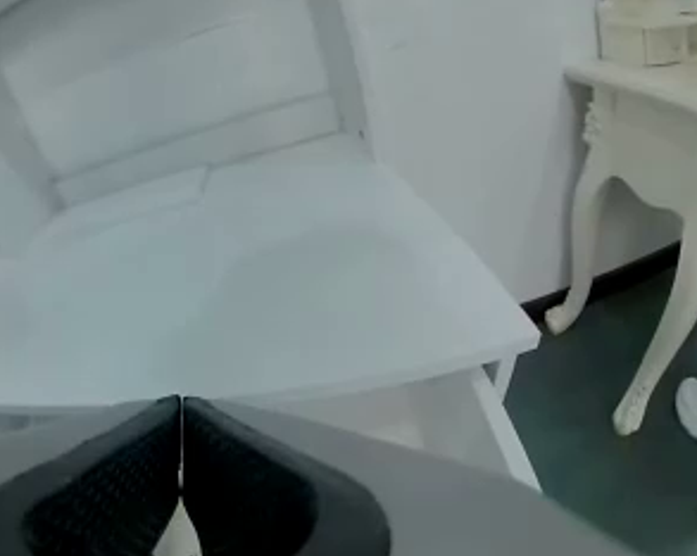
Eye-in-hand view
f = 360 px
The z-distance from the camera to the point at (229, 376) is 27 centimeters.
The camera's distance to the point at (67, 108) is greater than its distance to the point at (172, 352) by 25 centimeters.
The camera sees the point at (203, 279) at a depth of 37 centimeters.
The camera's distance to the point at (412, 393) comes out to 39 centimeters.
